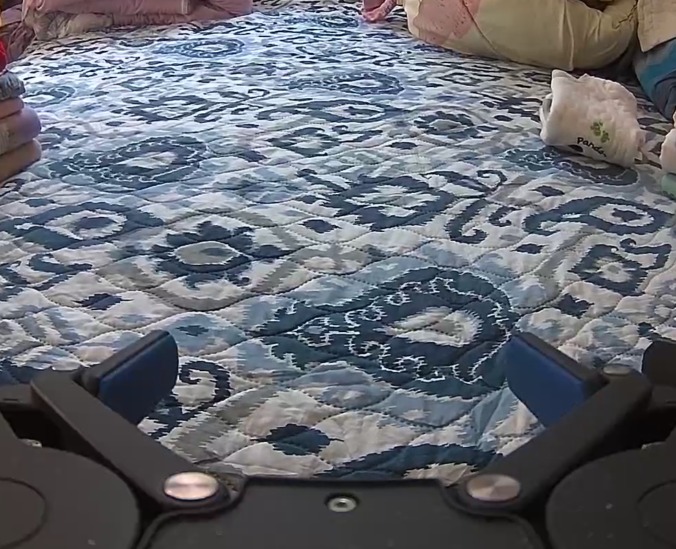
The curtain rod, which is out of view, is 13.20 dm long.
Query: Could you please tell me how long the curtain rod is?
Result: The curtain rod is 13.20 dm long.
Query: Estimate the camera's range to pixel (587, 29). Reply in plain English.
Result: The depth is 89.9 centimetres.
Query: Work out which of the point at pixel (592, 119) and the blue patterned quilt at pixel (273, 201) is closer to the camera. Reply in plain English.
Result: It's the blue patterned quilt.
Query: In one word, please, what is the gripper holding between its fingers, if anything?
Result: Nothing
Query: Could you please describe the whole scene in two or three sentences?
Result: A black gripper with blue-padded fingers is open above a quilted bedspread with a blue, white and grey pattern. A rolled or folded white cloth item with a green design lies towards the right. Pink, cream and other coloured fabrics are bundled around the far edges.
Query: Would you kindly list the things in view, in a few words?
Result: Gripper, patterned quilt, white cloth item, bundled and folded fabrics.
